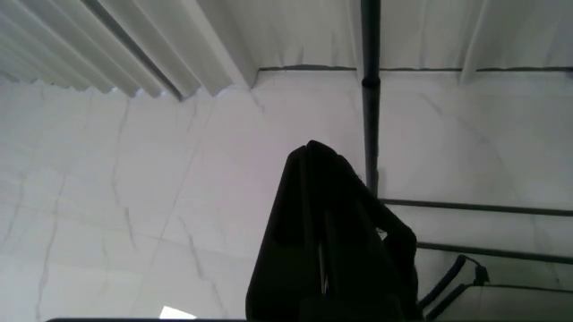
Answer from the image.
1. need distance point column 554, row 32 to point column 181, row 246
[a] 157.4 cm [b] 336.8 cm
[a]
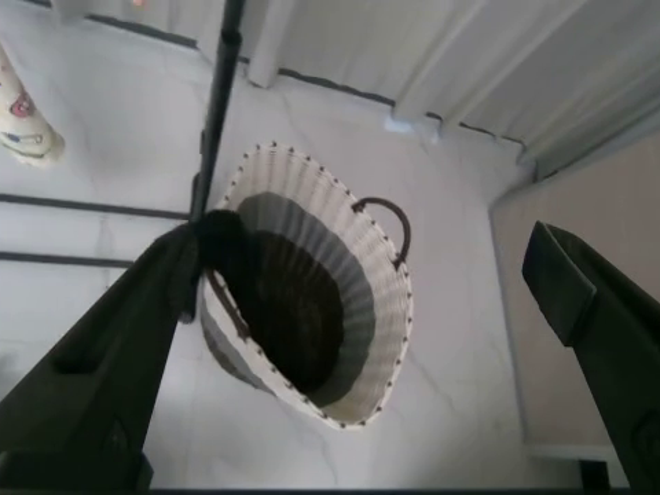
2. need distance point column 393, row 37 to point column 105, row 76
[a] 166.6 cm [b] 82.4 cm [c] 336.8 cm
[b]
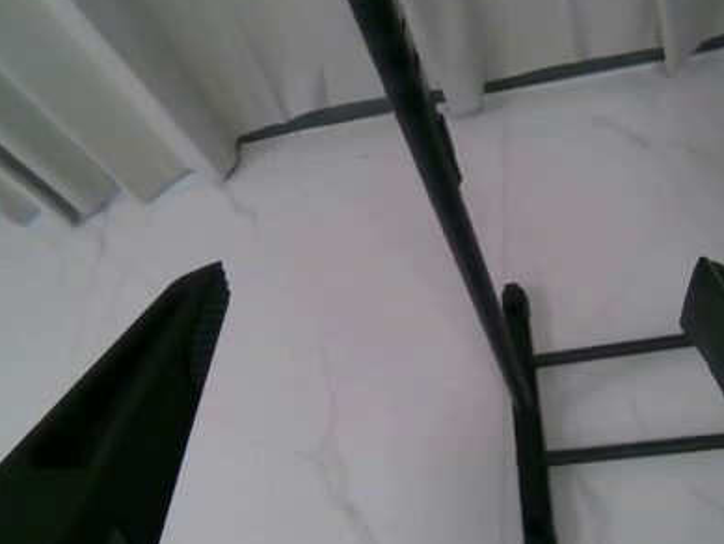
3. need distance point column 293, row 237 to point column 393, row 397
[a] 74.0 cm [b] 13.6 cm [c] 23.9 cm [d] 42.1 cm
[d]
